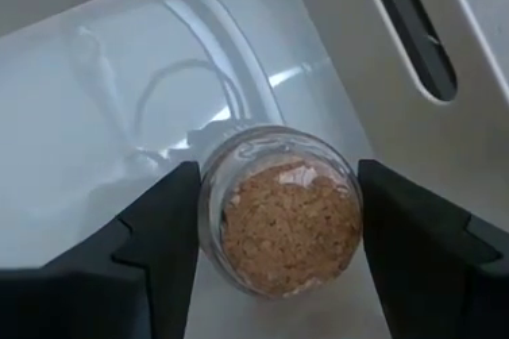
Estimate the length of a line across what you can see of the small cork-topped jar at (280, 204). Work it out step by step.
Physical size ≈ 3.7 cm
Endpoints: (280, 127), (280, 297)
Size in pixels = 297 - 127 = 170 px
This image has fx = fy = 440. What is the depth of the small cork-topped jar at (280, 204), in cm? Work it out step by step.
Depth = focal length · physical size / size in pixels = 440 · 3.7 / 170 = 9.6 cm
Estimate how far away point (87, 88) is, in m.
0.172
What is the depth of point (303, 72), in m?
0.177
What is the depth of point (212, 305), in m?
0.162
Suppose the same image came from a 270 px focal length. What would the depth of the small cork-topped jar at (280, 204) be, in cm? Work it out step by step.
Depth = focal length · physical size / size in pixels = 270 · 3.7 / 170 = 5.9 cm
